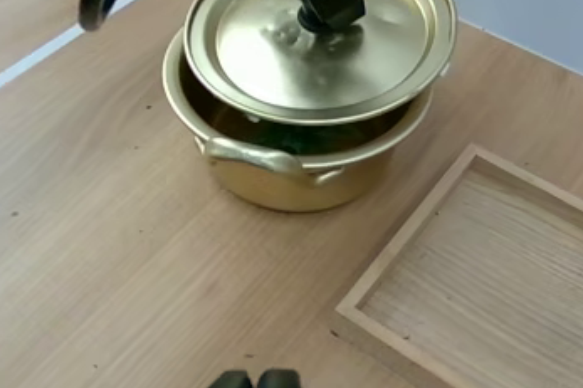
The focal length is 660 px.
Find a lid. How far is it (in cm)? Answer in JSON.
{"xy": [281, 73], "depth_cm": 36.3}
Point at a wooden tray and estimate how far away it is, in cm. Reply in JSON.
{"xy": [535, 313], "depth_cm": 38.1}
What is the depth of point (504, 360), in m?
0.363
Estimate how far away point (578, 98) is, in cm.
50.9
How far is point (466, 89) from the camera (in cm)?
50.7
